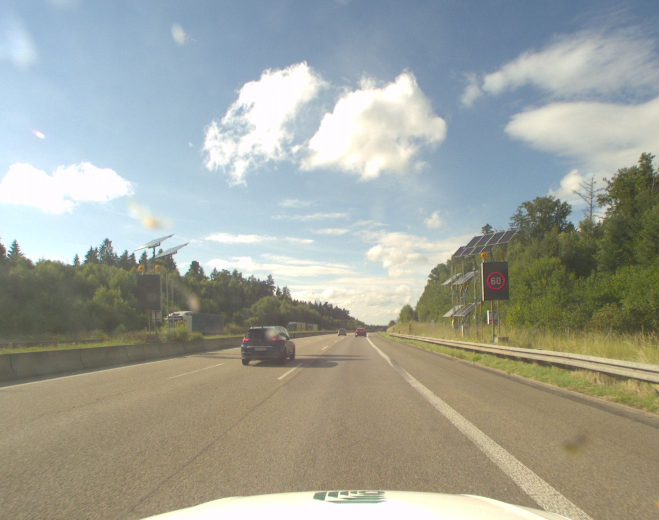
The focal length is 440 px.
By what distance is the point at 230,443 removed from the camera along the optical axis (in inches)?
222

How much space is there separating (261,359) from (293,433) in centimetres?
1021

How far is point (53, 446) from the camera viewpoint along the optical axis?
559 cm

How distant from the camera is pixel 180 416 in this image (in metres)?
7.53

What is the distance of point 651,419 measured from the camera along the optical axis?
22.1ft

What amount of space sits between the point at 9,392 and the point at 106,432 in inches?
259

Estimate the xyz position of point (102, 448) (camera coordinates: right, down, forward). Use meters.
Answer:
(-2.96, 2.44, 5.50)

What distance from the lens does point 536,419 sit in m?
6.72

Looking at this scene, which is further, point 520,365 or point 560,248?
point 560,248

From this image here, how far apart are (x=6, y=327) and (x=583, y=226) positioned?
283 ft

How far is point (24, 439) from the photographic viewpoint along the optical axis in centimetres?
603

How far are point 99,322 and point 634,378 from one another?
83.3m

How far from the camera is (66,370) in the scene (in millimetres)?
16016

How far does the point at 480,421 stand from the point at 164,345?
21.9m

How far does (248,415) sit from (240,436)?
5.24 ft

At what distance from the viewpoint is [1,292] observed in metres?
78.9

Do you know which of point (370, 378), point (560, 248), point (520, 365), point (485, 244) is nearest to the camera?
point (370, 378)

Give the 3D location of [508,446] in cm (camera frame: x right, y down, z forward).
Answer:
(226, 233, 515)

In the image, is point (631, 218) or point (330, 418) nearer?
point (330, 418)

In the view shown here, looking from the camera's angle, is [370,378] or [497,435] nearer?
[497,435]

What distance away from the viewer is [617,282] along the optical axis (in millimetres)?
32155

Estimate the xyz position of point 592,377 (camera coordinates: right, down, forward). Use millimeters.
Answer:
(6281, 2771, 9903)

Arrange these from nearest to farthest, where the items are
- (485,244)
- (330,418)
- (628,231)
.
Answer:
(330,418), (485,244), (628,231)
